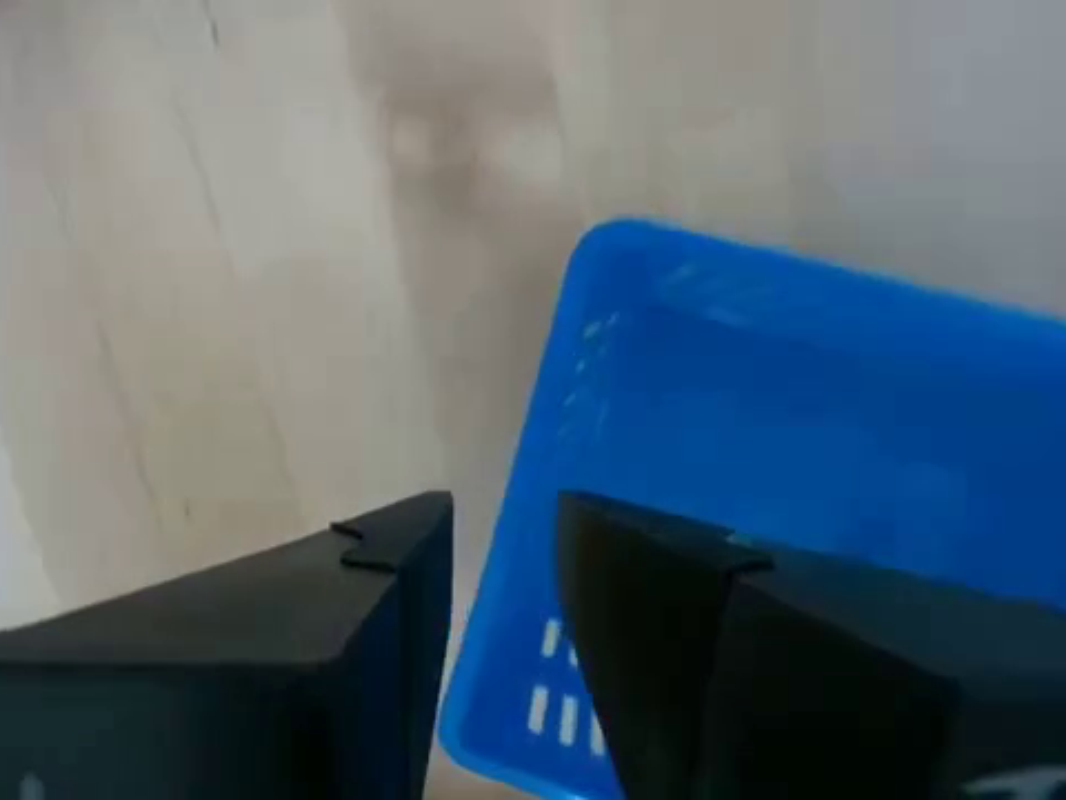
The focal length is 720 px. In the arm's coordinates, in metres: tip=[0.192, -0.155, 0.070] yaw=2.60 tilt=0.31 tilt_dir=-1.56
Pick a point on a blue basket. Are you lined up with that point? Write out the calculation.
Blue basket: at (880, 421)
Spot straight below the gripper: (531, 447)
Offset right in the picture ~ 0.080 m
Offset up in the picture ~ 0.010 m
Picture right, in the arm's axes = (cos(yaw), sin(yaw)) = (cos(2.60), sin(2.60)) = (-0.857, 0.516)
Picture up, in the arm's axes = (-sin(yaw), cos(yaw)) = (-0.516, -0.857)
Move = offset right * picture right + offset up * picture up = 0.080 * (-0.857, 0.516) + 0.010 * (-0.516, -0.857) = (-0.074, 0.033) m
Target = tip + move = (0.192, -0.155) + (-0.074, 0.033) = (0.118, -0.122) m
Length of the move = sqrt((-0.074)**2 + 0.033**2) = 0.081 m
Lined up (within 0.02 m)? 0.081 >= 0.02, so no
